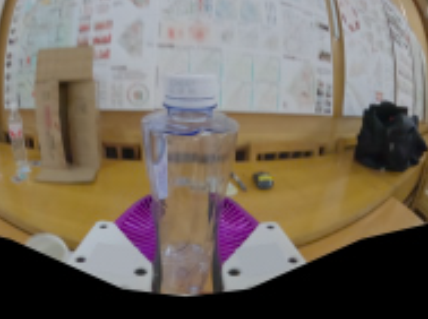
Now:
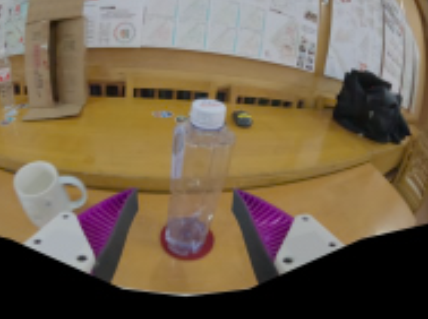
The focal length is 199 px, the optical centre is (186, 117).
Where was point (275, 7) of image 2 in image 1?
[288, 54]
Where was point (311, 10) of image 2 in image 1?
[324, 49]
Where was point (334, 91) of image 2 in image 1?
[353, 130]
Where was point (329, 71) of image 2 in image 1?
[347, 110]
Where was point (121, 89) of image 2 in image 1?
[137, 152]
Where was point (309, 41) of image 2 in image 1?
[325, 84]
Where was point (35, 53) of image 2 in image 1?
[45, 113]
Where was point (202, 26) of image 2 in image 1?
[217, 83]
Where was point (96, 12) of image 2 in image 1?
[107, 72]
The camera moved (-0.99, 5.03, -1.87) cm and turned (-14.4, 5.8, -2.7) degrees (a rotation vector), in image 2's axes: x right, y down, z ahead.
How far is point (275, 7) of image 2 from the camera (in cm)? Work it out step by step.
Same point in image 1: (288, 54)
Lens distortion: too large to triangulate
Depth ≈ 69.5 cm
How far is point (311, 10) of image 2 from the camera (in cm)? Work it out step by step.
Same point in image 1: (324, 49)
Lens distortion: too large to triangulate
Depth ≈ 70.8 cm
